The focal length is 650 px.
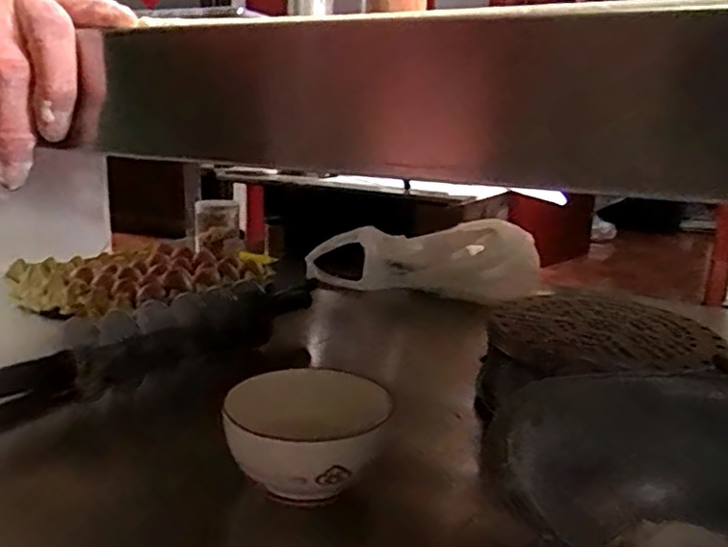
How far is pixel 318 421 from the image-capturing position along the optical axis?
1.690 ft

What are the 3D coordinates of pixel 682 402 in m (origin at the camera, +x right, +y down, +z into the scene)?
(0.260, 0.105, 0.536)

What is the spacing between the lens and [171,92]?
104.7cm

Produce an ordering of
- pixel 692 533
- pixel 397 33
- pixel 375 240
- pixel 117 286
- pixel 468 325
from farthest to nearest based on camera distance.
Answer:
pixel 375 240 > pixel 468 325 > pixel 117 286 > pixel 397 33 > pixel 692 533

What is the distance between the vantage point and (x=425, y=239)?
122.5 centimetres

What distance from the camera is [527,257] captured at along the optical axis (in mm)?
1093

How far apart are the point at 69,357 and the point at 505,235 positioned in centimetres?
70.8

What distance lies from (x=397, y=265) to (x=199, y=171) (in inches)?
25.78

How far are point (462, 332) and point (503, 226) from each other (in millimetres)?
191

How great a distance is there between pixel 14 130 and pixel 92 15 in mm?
57

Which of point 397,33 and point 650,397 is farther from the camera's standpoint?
point 397,33

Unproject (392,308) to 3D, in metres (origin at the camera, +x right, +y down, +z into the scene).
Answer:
(0.051, 0.063, 1.169)

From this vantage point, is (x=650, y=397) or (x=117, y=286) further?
(x=117, y=286)

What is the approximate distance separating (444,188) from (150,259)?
27.48 inches

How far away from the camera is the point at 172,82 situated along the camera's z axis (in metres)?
1.023

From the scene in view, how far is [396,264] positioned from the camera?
1167mm

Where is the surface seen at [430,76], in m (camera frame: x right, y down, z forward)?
(0.068, -0.199, 0.661)

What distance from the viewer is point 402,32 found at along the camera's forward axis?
26.77 inches

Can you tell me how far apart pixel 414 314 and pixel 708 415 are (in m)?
0.648

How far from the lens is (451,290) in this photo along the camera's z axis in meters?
1.128

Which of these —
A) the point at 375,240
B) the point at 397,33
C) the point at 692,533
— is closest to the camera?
the point at 692,533

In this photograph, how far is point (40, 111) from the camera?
26.6cm

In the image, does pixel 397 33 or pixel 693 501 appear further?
pixel 397 33
